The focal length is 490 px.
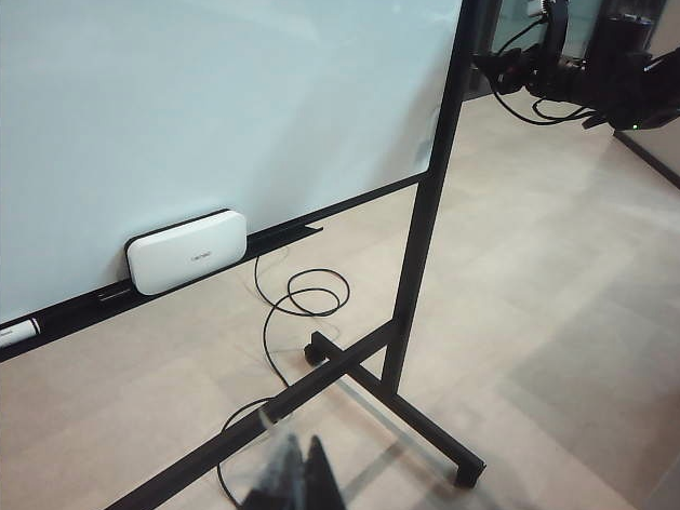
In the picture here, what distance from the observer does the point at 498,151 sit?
9.429ft

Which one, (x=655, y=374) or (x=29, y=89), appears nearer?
(x=29, y=89)

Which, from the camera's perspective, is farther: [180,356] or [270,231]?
[180,356]

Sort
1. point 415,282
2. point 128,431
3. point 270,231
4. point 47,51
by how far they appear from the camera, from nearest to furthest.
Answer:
point 47,51, point 270,231, point 415,282, point 128,431

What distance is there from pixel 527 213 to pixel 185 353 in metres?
1.617

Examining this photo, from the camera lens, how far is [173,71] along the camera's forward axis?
1.470 feet

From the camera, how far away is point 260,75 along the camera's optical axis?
51.3 centimetres

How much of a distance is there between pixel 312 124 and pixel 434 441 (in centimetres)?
79.1

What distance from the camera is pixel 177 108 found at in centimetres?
46.7

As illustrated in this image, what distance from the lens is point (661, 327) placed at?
5.294ft

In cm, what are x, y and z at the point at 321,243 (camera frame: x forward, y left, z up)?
(189.0, 7.1, 4.4)

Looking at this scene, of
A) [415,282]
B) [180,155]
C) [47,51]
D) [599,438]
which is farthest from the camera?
[599,438]

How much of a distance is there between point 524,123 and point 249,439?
3153 millimetres

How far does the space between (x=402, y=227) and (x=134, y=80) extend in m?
1.674

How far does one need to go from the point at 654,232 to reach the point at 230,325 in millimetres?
1889

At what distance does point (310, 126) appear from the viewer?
59.5 cm

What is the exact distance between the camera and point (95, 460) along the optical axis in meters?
1.084

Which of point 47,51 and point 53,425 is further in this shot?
point 53,425

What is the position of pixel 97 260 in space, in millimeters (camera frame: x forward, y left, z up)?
(477, 232, -6)

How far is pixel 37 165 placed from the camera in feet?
1.325

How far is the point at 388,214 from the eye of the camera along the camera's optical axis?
2.136 meters

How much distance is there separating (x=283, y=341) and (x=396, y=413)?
0.419 meters

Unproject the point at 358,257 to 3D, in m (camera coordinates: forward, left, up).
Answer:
(1.828, -0.069, -0.010)
